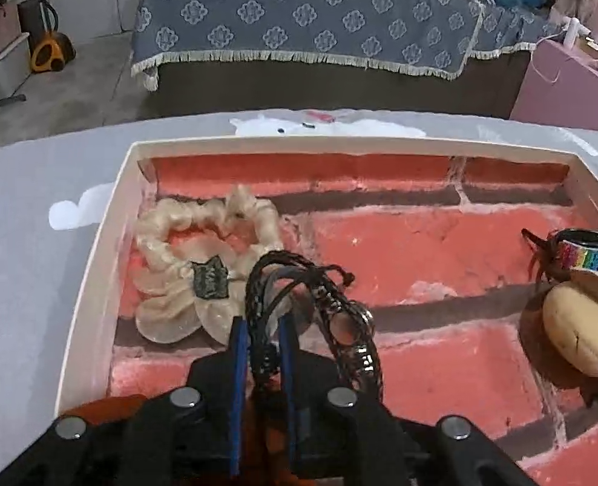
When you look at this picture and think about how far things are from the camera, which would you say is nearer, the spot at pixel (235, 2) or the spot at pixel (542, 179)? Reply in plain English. Of the spot at pixel (235, 2) and the spot at pixel (542, 179), the camera is closer to the spot at pixel (542, 179).
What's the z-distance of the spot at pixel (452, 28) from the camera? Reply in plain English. The distance from the camera to the spot at pixel (452, 28) is 118.0 cm.
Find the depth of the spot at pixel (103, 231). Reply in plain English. Seen from the camera, the spot at pixel (103, 231) lies at a depth of 14.9 cm.
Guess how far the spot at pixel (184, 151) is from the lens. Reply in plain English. From the lens, the spot at pixel (184, 151) is about 20.1 cm away.
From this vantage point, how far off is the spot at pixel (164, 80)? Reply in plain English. The spot at pixel (164, 80) has a depth from the camera of 110.0 cm.
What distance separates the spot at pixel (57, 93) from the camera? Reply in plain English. The camera is separated from the spot at pixel (57, 93) by 181.5 cm.
